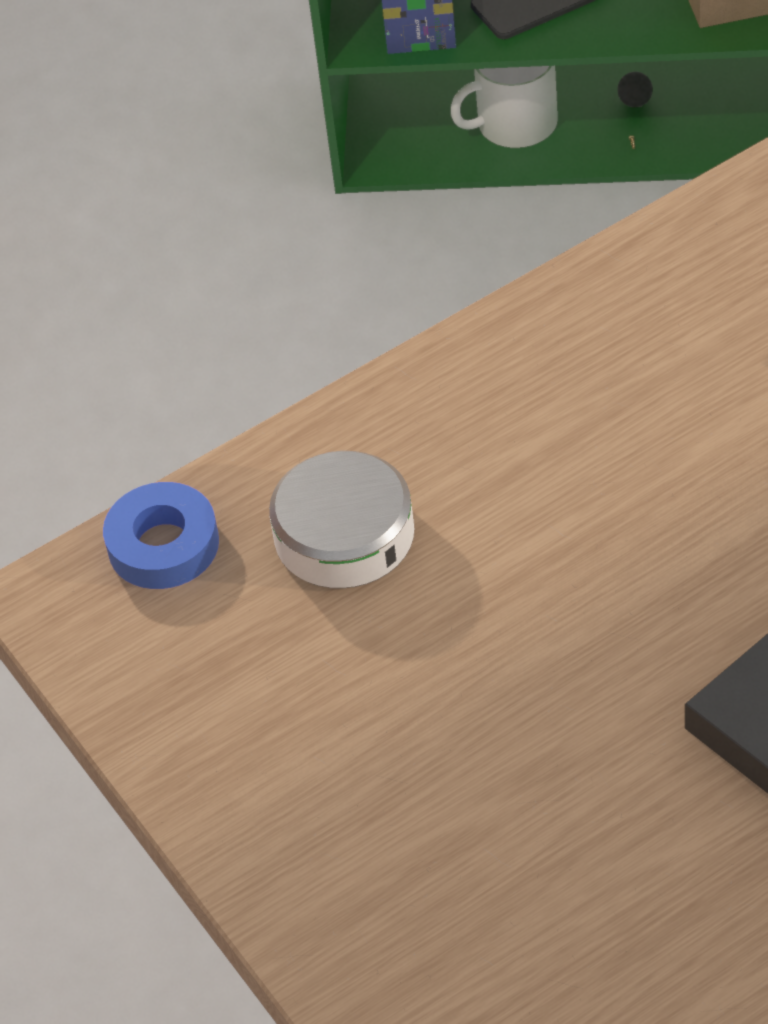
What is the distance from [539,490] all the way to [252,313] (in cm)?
134.0

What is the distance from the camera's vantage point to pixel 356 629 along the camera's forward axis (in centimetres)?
165.3

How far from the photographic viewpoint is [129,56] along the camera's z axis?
3292 mm

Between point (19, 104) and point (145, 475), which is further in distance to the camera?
point (19, 104)

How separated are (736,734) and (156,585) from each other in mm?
365

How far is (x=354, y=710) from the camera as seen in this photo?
1.62 m

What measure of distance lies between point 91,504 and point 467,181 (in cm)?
58.1

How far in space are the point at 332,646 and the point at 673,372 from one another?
292 mm

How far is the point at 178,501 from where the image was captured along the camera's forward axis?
5.584 feet

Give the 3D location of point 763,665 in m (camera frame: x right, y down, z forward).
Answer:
(0.214, 0.087, 1.580)

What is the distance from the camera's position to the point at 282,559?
5.510 ft

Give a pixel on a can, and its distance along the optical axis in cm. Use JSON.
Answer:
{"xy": [342, 519], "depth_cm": 166.1}

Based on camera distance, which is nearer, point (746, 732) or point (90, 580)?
point (746, 732)

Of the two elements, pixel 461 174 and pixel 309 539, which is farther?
pixel 461 174

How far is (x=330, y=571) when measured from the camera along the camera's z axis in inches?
65.19

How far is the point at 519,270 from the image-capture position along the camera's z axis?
3.02 m

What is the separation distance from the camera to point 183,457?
2.89m

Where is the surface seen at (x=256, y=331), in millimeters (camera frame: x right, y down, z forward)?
(-136, -193, 2994)
